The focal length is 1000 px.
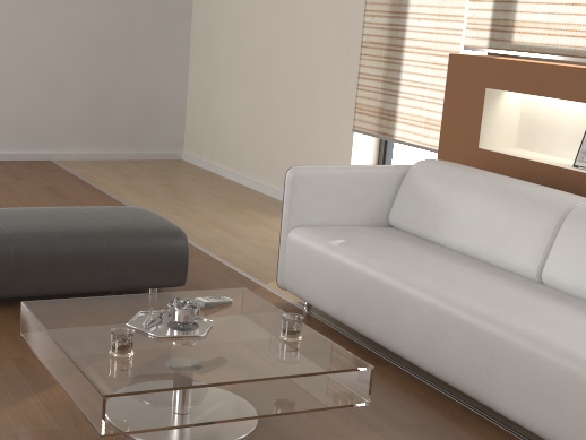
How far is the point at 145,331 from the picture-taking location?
3.29 m

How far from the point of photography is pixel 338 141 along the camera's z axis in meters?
6.76

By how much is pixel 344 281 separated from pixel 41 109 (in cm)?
470

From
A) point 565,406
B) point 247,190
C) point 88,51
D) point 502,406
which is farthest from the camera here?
point 88,51

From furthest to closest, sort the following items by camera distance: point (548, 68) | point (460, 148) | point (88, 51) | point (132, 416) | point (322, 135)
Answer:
point (88, 51), point (322, 135), point (460, 148), point (548, 68), point (132, 416)

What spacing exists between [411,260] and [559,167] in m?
1.07

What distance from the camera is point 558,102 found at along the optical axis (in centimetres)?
526

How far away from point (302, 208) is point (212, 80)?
153 inches

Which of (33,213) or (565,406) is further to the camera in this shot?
(33,213)

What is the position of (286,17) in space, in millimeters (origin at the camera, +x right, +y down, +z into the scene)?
(-49, -1468, 7311)

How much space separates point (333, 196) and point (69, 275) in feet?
4.32

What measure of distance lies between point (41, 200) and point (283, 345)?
382cm

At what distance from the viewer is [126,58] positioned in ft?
28.0

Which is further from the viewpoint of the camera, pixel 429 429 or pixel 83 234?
pixel 83 234

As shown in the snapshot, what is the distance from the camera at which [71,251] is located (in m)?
4.41

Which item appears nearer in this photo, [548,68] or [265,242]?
[548,68]

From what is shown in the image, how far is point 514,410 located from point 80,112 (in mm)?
5795

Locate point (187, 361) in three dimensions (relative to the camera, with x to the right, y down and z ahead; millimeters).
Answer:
(-327, 437, 3081)

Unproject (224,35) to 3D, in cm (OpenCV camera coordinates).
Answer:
(-56, -151, 820)

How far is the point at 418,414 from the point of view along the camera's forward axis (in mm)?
3640

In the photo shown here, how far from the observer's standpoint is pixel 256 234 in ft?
20.5

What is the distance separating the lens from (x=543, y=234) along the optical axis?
418cm

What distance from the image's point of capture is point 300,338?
338 cm
